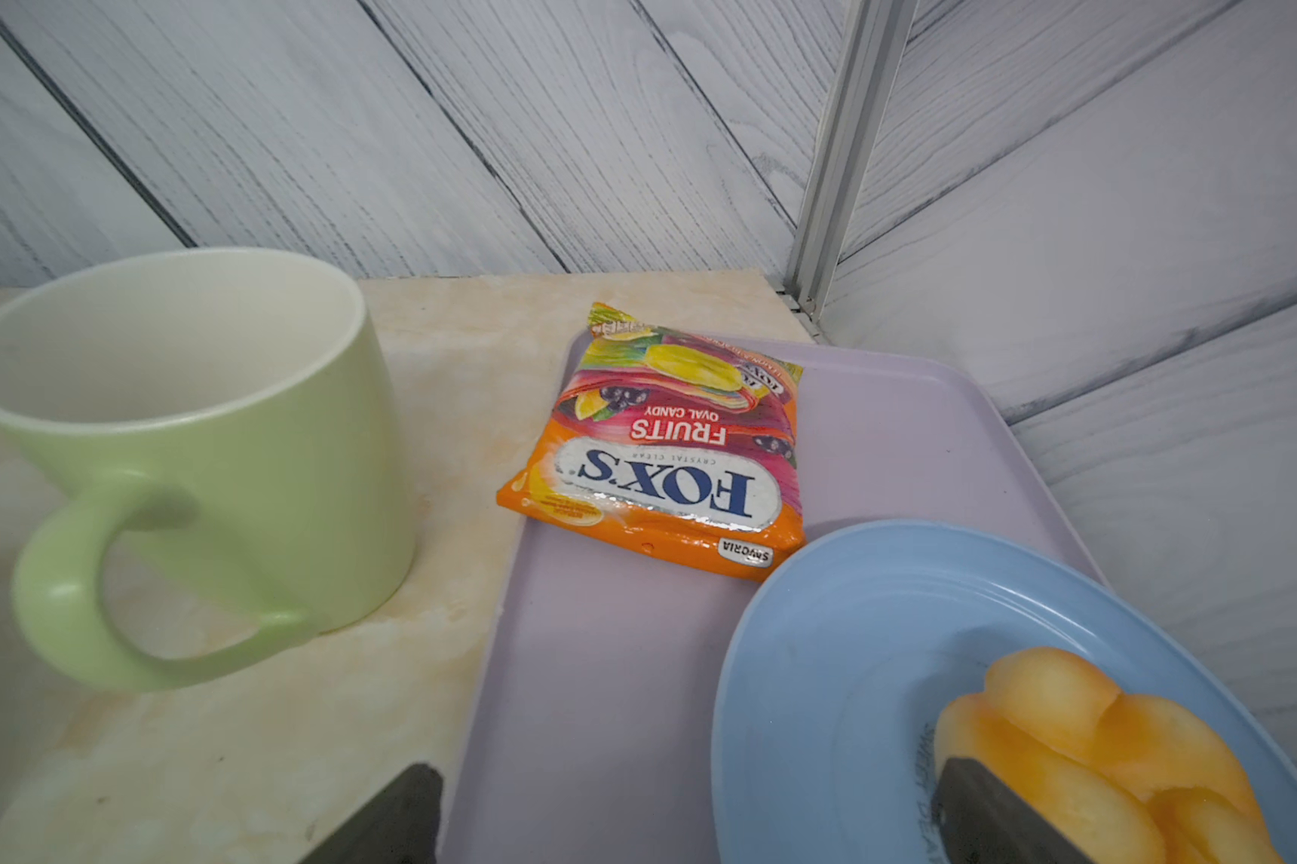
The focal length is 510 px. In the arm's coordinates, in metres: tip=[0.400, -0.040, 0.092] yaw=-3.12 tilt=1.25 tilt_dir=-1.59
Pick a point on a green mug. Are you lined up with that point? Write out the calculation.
Green mug: at (206, 437)
Where the gripper would land if lowered straight down: (662, 862)
Offset right in the image ≈ -0.110 m
Offset up in the image ≈ 0.053 m
Image right, in the arm's axes = (cos(yaw), sin(yaw)) = (cos(-3.12), sin(-3.12)) = (-1.000, -0.022)
Image up, in the arm's axes = (-sin(yaw), cos(yaw)) = (0.022, -1.000)
Move = offset right × image right + offset up × image up = -0.110 × (-1.000, -0.022) + 0.053 × (0.022, -1.000) = (0.111, -0.051) m
Target = tip + move = (0.400, -0.040) + (0.111, -0.051) = (0.511, -0.091) m
Length of the move = √(0.111² + (-0.051)²) = 0.122 m
Lined up (within 0.02 m)? 0.122 ≥ 0.02, so no
